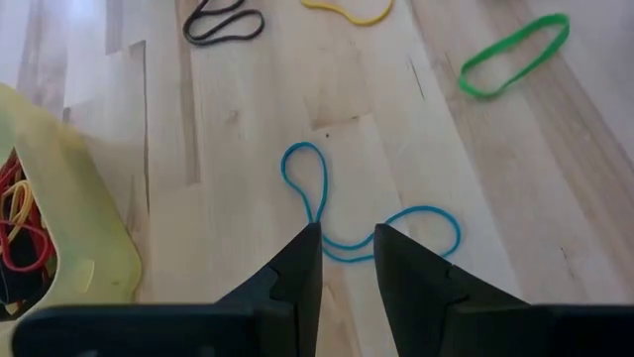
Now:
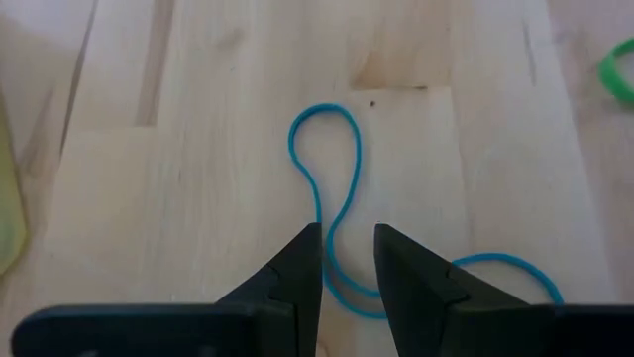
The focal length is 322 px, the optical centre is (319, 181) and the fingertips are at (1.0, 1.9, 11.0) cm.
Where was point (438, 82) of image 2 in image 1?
[364, 112]
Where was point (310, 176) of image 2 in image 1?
[300, 190]
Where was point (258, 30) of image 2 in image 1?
[248, 106]
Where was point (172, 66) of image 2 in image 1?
[202, 142]
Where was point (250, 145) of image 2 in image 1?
[259, 179]
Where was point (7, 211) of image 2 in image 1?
[130, 253]
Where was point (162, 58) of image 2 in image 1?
[194, 137]
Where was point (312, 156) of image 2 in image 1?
[298, 177]
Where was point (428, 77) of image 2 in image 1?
[358, 110]
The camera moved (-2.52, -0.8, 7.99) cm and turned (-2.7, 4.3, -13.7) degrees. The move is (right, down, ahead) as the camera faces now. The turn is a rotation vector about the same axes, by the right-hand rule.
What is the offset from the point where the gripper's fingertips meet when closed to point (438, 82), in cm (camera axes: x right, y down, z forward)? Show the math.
Same point in image 1: (364, 112)
Lens distortion: small
Without the rotation = (364, 112) rotated by (2.7, -4.3, 13.7) degrees = (357, 107)
Parallax in x = 357 − 438 = -81 px
Pixels from centre = 357 − 319 = 38 px
Depth = (focal length × move right − pixels from centre × move ahead) / parallax = (322 × (-2.52) − 38 × 7.99) / (-81) = (-811.44 − 303.62) / (-81) = -1115.06 / (-81) = 13.8 cm
Right of the camera = (x − centre x) × depth / focal length = (438 − 319) × 13.8 / 322 = 5.1 cm
Down from the camera = (y − centre y) × depth / focal length = (82 − 181) × 13.8 / 322 = -4.2 cm
Offset = (right, down, depth) − fingertips = (5.1, -4.2, 13.8) − (1.0, 1.9, 11.0) = (4.1, -6.1, 2.8) cm
Would the fingertips close on that exact spot? no
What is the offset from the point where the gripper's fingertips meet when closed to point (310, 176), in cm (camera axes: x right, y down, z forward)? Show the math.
Same point in image 1: (300, 190)
Lens distortion: small
Without the rotation = (300, 190) rotated by (2.7, -4.3, 13.7) degrees = (276, 167)
Parallax in x = 276 − 310 = -34 px
Pixels from centre = 276 − 319 = -43 px
Depth = (focal length × move right − pixels from centre × move ahead) / parallax = (322 × (-2.52) − (-43) × 7.99) / (-34) = (-811.44 − (-343.57)) / (-34) = -467.87 / (-34) = 13.8 cm
Right of the camera = (x − centre x) × depth / focal length = (310 − 319) × 13.8 / 322 = -0.4 cm
Down from the camera = (y − centre y) × depth / focal length = (176 − 181) × 13.8 / 322 = -0.2 cm
Offset = (right, down, depth) − fingertips = (-0.4, -0.2, 13.8) − (1.0, 1.9, 11.0) = (-1.4, -2.1, 2.8) cm
Would the fingertips close on that exact spot? no
